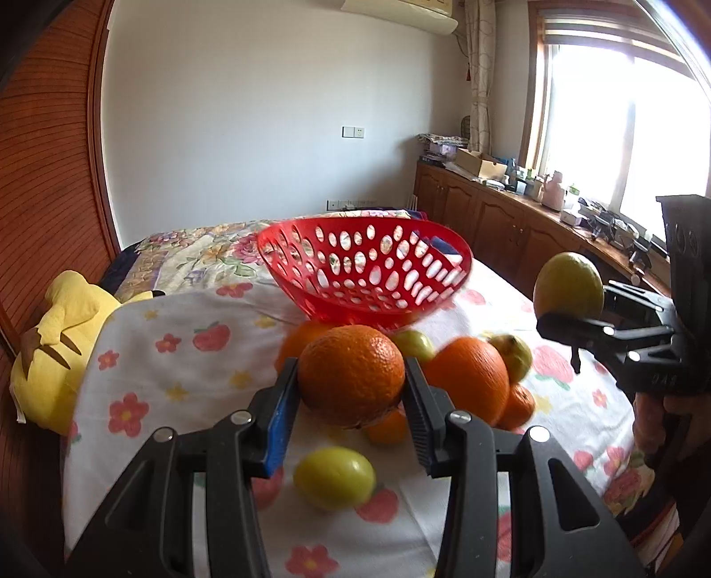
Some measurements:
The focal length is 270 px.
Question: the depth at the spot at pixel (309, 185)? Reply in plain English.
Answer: Approximately 1.95m.

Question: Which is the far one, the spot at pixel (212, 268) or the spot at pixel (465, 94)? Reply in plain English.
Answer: the spot at pixel (465, 94)

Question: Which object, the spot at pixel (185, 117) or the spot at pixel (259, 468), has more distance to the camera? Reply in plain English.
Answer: That would be the spot at pixel (185, 117).

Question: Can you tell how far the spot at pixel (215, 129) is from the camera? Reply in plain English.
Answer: About 1.45m.

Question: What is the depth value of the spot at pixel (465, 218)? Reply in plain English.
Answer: Depth: 1.70m.

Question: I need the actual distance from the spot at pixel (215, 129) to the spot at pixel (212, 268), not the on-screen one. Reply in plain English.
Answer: About 1.25m, straight-line.

